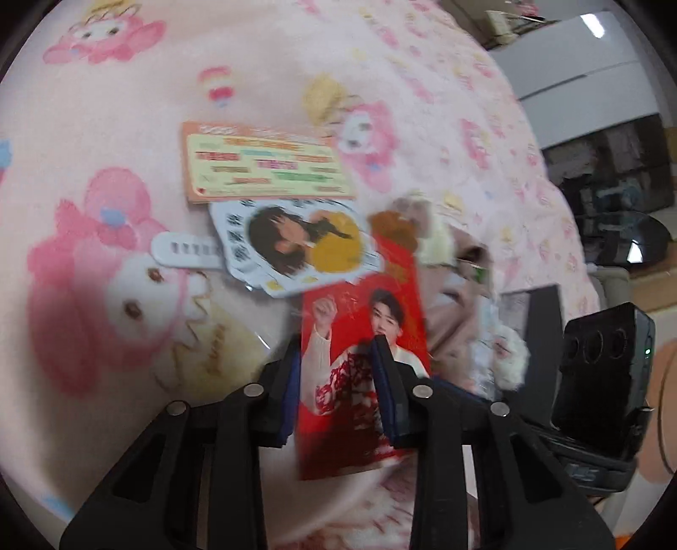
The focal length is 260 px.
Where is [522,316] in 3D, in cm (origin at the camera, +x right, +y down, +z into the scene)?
(27.6, 5.8, 31.1)

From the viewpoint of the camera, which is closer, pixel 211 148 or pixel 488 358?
pixel 211 148

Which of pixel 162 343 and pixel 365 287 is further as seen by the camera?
pixel 365 287

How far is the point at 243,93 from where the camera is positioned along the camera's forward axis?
11.1cm

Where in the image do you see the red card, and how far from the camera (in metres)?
(360, 339), 0.121 metres

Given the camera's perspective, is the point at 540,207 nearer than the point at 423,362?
No

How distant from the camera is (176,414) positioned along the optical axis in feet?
0.20

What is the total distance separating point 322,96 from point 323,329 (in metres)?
0.15

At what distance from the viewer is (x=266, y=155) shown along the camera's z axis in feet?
0.39

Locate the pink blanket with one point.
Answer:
(106, 106)

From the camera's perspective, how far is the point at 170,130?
0.280 feet

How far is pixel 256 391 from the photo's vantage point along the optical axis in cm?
7.7

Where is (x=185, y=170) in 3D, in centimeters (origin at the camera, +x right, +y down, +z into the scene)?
(-6.4, -4.5, 9.0)

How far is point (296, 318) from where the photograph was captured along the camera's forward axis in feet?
0.37

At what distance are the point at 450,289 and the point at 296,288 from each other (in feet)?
0.43

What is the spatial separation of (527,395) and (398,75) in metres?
0.39

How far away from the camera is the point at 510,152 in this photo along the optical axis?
22.24 inches

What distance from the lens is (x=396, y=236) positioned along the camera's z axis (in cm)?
17.6

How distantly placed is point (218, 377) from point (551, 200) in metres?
1.00
